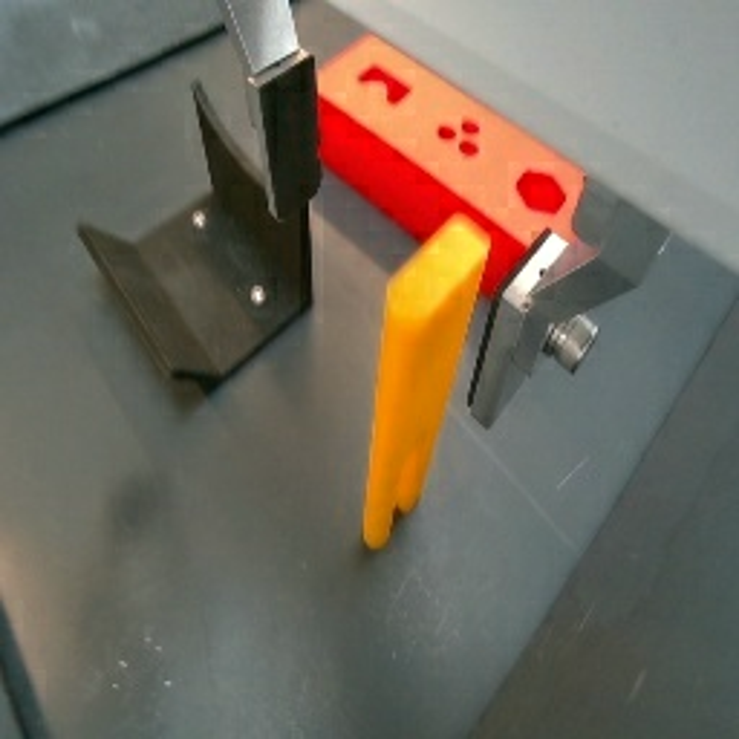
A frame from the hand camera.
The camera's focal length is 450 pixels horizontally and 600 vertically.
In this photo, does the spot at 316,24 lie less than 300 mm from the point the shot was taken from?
nope
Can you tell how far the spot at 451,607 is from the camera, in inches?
approx. 9.5 in
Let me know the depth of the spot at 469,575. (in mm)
approx. 248 mm
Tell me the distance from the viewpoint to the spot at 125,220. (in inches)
approx. 13.9 in
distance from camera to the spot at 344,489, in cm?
approx. 26.6 cm
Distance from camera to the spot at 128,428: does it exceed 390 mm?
nope
